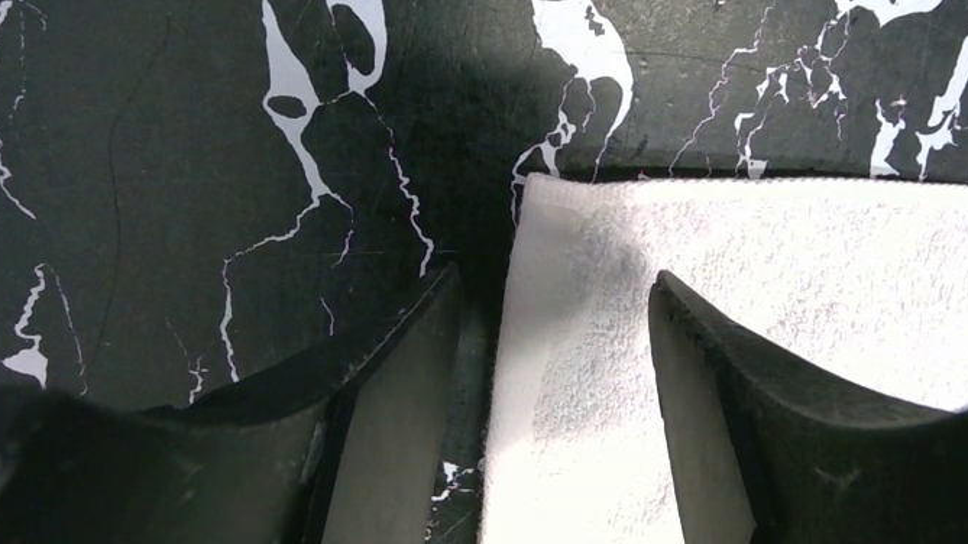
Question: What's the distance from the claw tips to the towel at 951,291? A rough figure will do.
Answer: Estimated at 12 centimetres.

